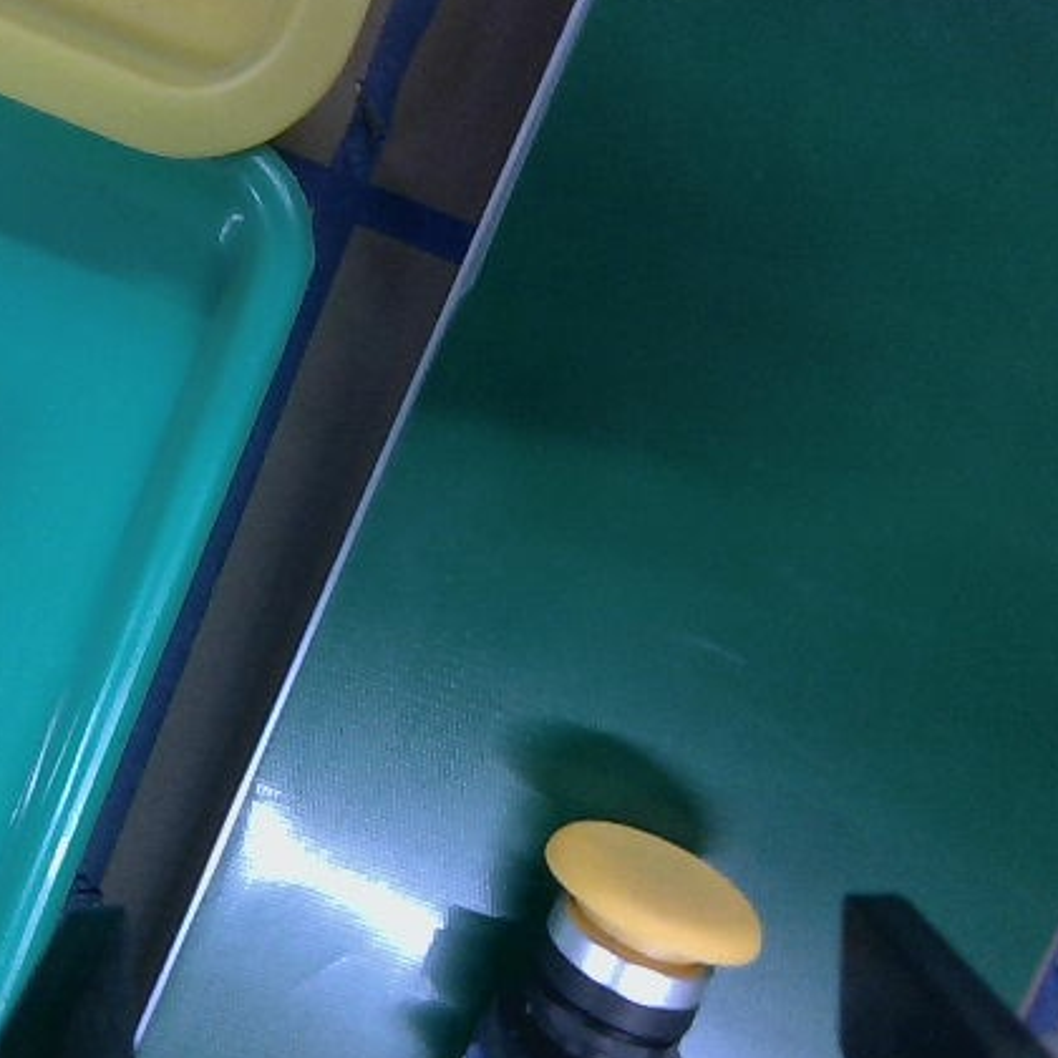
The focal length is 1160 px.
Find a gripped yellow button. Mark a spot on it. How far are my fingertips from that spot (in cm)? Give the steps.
Where the fingertips would meet: at (479, 936), depth ≈ 16.0 cm
Gripped yellow button: at (656, 903), depth ≈ 19.9 cm
Forward = object depth - fingertip depth = 19.9 - 16.0 = 3.9 cm
Right of the fingertips ≈ 3.3 cm
Down from the fingertips ≈ 0.9 cm
Straight-line distance = √(forward² + right² + down²) = √(3.9² + 3.3² + 0.9²) = 5.2 cm
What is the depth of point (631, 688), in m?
0.21
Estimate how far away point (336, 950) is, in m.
0.22
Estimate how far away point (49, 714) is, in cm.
27.9
